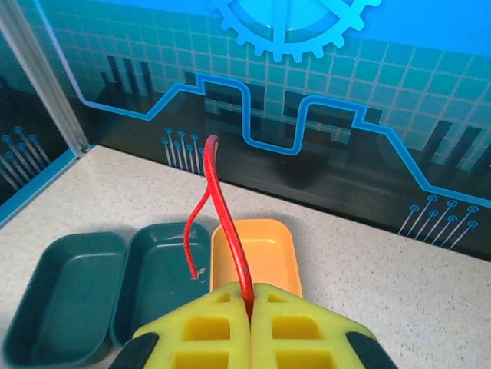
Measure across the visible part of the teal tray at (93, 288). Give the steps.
True size ≈ 21.9 cm
Edge pixels: (99, 233), (112, 345)
Apparent size = √((112 − 99)² + (345 − 233)²) = 113 px
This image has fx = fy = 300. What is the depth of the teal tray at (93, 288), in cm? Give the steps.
Distance from the camera = focal length × true size ÷ apparent size = 300 × 21.9 ÷ 113 = 58.1 cm
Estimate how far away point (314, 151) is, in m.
0.625
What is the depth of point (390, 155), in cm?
56.6
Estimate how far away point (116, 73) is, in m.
0.683
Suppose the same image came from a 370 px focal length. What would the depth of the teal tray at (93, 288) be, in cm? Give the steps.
Distance from the camera = focal length × true size ÷ apparent size = 370 × 21.9 ÷ 113 = 71.7 cm
